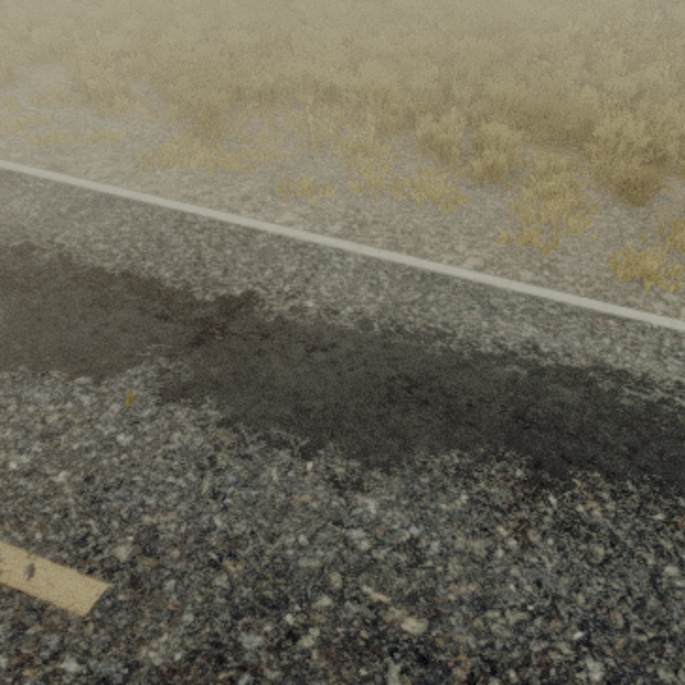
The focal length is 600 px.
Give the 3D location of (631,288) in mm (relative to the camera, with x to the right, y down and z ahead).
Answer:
(2723, -501, 5348)

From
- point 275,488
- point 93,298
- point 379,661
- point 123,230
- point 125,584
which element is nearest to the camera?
point 379,661

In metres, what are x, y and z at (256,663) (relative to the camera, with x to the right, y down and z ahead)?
(-0.38, 1.48, 2.81)

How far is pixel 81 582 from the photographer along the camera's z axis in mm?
3188

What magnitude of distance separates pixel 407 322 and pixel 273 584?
2327 millimetres

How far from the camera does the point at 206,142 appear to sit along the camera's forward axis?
7.84m

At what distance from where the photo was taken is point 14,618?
308 centimetres

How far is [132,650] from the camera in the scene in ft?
9.55

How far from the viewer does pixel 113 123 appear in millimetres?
8391

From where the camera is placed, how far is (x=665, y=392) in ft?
13.3

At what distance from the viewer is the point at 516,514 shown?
3.32 meters

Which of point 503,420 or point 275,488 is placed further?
point 503,420

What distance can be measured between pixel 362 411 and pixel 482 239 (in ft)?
9.42

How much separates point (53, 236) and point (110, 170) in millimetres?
1760

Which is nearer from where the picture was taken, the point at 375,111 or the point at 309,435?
the point at 309,435

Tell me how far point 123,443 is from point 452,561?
2122 mm

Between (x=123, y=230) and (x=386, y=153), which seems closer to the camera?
(x=123, y=230)

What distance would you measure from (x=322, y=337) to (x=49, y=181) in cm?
393

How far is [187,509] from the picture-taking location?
349 cm

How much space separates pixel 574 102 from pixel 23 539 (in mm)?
8260

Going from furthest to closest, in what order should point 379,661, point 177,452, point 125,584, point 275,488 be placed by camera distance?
point 177,452 → point 275,488 → point 125,584 → point 379,661

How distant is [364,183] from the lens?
23.1 ft

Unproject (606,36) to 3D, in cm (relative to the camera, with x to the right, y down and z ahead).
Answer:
(467, -535, 1017)
